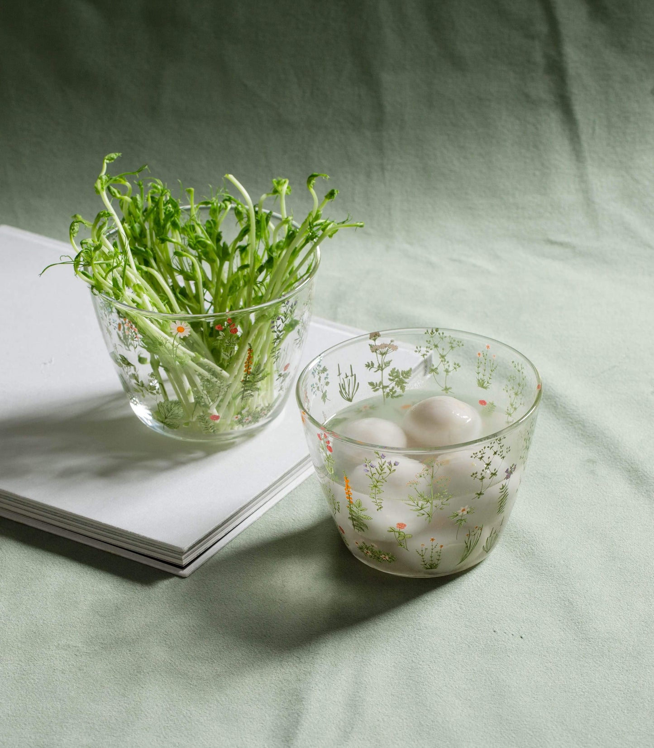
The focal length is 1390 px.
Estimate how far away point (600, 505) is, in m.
0.832
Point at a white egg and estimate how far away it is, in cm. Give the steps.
Position in the image: (441, 422)
Edges: (403, 424), (480, 420)
Apparent size = sqrt((480 - 403)^2 + (424 - 420)^2) = 77 px
Physical size: about 4.2 cm
Depth = focal length * physical size / apparent size = 1390 * 4.2 / 77 = 75.8 cm
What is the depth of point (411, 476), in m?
0.714
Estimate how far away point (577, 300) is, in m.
1.103
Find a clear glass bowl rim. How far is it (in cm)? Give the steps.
Position in the image: (418, 449)
Edges: (295, 395), (540, 397)
Apparent size = sqrt((540 - 295)^2 + (397 - 395)^2) = 245 px
Physical size: about 12.5 cm
Depth = focal length * physical size / apparent size = 1390 * 12.5 / 245 = 70.9 cm
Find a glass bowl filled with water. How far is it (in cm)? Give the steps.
Position in the image: (419, 444)
Edges: (417, 330), (422, 574)
Apparent size = sqrt((422 - 417)^2 + (574 - 330)^2) = 244 px
Physical size: about 13.3 cm
Depth = focal length * physical size / apparent size = 1390 * 13.3 / 244 = 75.8 cm
